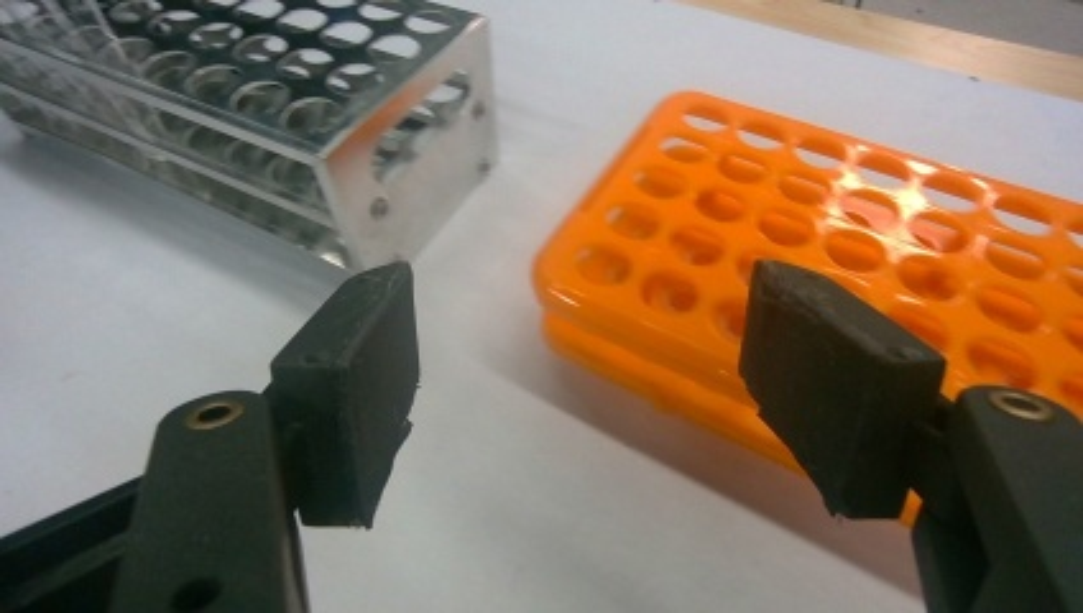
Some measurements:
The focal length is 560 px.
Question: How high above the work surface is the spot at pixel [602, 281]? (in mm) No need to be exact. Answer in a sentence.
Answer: It's 47 millimeters up.

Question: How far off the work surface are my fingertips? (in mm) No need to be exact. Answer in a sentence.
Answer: The drop is 89 millimeters.

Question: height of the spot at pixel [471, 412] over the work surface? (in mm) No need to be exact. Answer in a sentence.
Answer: Its height is 0 millimeters.

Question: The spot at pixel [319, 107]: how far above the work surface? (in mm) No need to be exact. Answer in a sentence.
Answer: Its height is 73 millimeters.

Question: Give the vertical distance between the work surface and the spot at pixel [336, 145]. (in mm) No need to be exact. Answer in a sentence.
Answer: Its height is 72 millimeters.

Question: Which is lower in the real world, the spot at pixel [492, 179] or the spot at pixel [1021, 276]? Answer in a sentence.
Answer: It's the spot at pixel [492, 179].

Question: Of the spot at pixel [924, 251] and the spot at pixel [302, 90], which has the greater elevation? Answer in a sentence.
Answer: It's the spot at pixel [302, 90].

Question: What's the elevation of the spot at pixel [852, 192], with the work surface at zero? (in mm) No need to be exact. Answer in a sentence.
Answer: Its height is 48 millimeters.

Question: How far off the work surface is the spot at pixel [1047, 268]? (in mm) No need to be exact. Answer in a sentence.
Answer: Its height is 48 millimeters.

